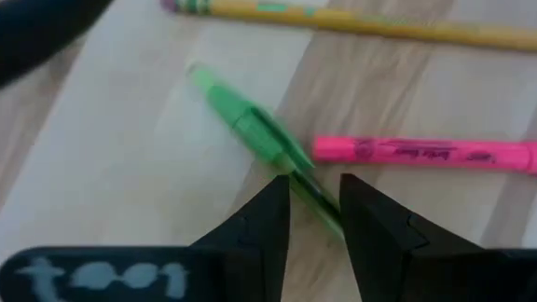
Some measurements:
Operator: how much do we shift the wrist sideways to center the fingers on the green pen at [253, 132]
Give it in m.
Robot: 0.024 metres left
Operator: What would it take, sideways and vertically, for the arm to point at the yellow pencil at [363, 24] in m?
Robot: 0.018 metres right and 0.057 metres up
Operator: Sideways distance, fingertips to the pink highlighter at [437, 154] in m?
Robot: 0.043 metres right
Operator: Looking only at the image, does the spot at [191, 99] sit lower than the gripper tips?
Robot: no
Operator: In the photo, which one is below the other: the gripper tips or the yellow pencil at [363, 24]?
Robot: the gripper tips
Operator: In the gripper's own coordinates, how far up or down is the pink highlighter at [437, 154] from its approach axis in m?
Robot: 0.012 metres up
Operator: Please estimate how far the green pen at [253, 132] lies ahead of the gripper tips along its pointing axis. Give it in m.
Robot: 0.011 metres
